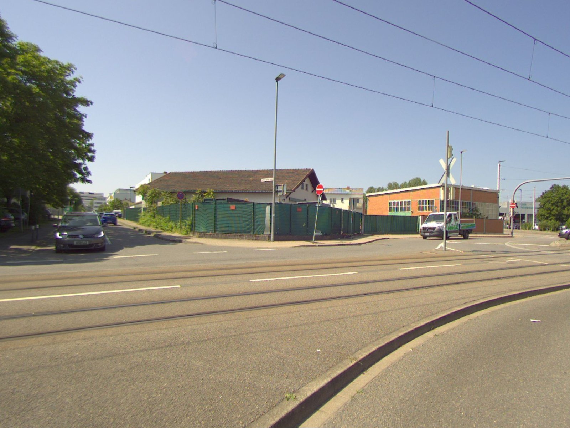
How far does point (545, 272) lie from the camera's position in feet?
29.9

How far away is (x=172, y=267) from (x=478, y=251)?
43.1ft

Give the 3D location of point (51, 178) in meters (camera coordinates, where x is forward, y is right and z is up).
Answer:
(34.43, -22.20, 3.22)

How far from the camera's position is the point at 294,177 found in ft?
134

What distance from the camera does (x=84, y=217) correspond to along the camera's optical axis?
16.2m

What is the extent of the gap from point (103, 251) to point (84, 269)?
5819mm

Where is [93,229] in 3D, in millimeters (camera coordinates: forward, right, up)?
(14836, -7920, -636)

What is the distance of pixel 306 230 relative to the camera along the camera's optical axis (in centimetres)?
2227

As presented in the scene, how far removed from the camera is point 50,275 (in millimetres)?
7324

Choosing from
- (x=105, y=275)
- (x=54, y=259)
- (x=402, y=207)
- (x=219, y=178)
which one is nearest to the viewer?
(x=105, y=275)

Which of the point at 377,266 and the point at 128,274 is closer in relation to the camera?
the point at 128,274

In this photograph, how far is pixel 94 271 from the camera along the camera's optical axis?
26.3ft

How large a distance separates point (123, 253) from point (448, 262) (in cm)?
1127

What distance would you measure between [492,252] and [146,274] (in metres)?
14.0

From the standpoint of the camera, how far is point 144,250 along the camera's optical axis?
13879 millimetres

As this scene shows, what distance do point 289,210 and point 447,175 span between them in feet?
30.4

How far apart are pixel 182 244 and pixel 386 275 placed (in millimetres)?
11048

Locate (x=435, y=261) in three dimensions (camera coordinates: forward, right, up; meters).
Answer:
(10.99, 4.81, -1.46)

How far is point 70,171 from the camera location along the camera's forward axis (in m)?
26.2

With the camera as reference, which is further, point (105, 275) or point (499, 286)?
point (105, 275)

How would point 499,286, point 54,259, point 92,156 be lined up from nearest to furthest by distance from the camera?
point 499,286 < point 54,259 < point 92,156

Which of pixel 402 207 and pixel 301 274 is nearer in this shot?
pixel 301 274

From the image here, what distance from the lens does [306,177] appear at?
45609mm
